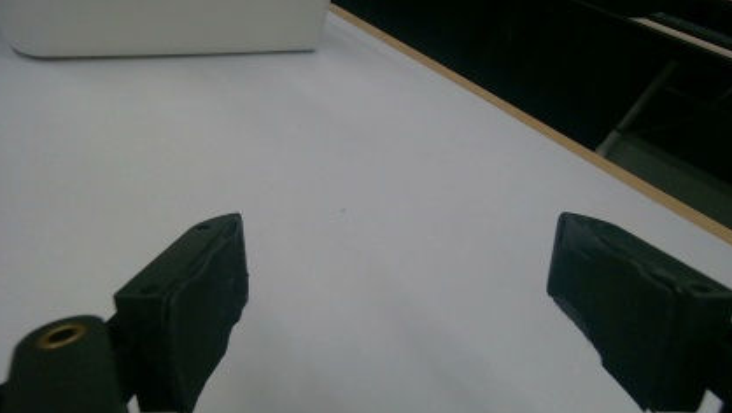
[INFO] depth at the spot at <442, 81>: 463 millimetres
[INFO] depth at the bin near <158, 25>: 297 millimetres
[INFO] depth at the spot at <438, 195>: 274 millimetres
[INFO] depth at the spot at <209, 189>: 217 millimetres
